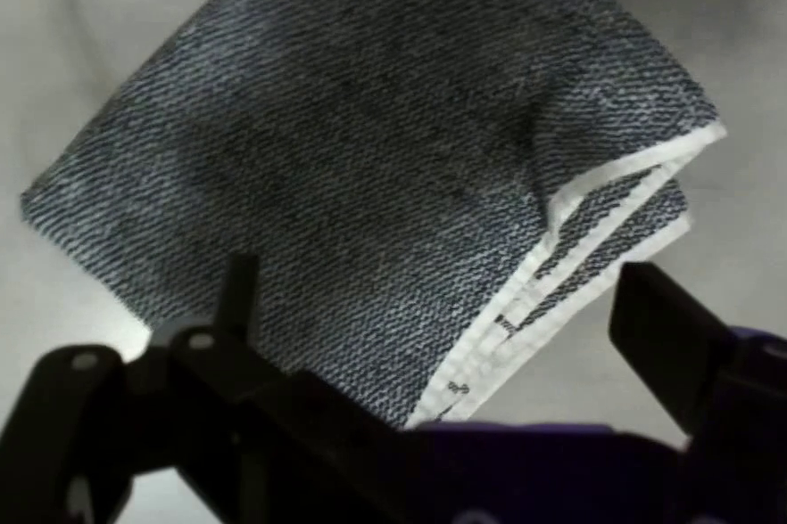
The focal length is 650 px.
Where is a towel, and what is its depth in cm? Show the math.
Position in the image: (413, 124)
Edge pixels: (211, 0), (549, 337)
Span in the image = √((549 - 211)² + (337 - 0)²) = 477 px
Actual span ≈ 21.9 cm
Depth = focal length × actual span / span in the image = 650 × 21.9 / 477 = 29.8 cm
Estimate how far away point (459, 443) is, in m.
0.09
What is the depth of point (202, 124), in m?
0.27
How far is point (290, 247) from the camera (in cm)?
28.2
